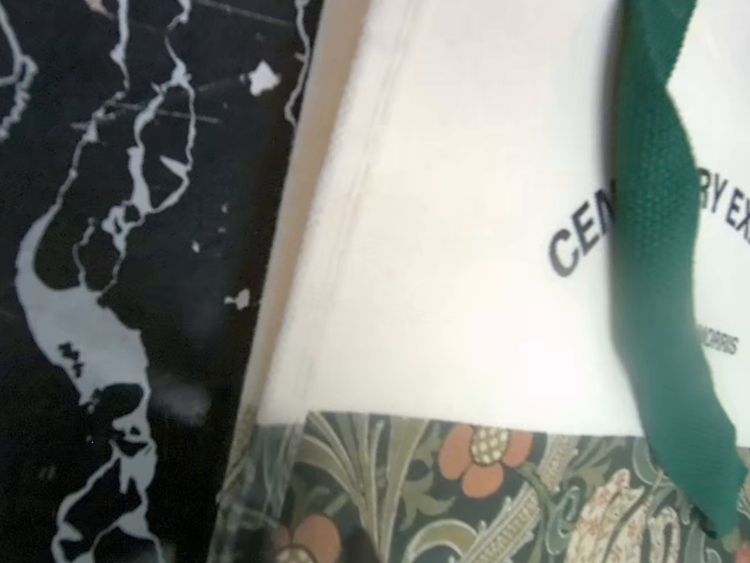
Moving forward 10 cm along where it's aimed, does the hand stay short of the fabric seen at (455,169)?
no
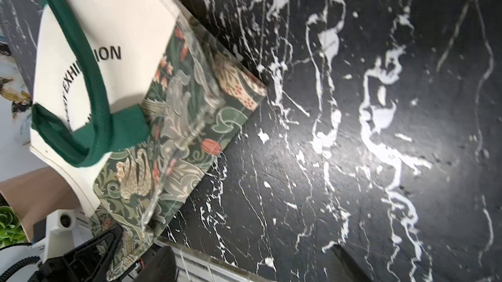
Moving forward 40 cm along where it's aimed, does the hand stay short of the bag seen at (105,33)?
no
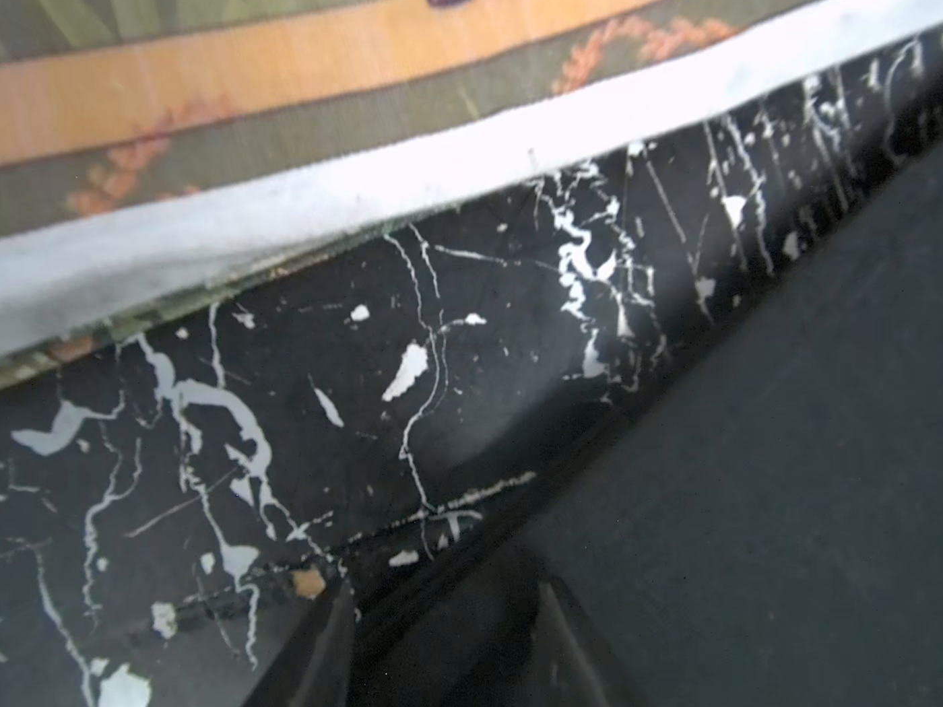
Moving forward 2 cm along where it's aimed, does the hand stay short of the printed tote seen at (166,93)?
yes
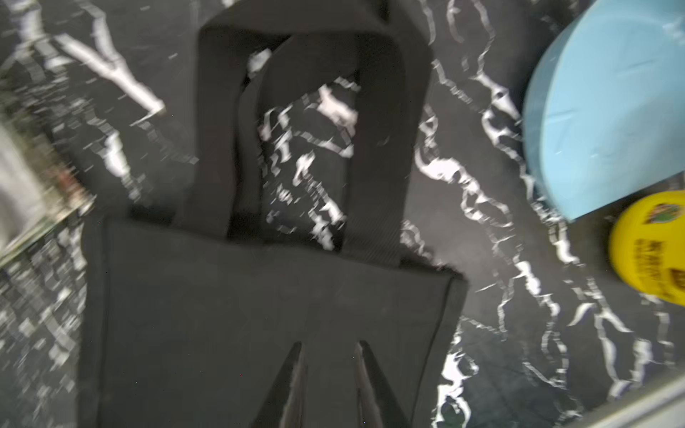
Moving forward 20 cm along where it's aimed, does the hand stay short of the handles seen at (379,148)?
no
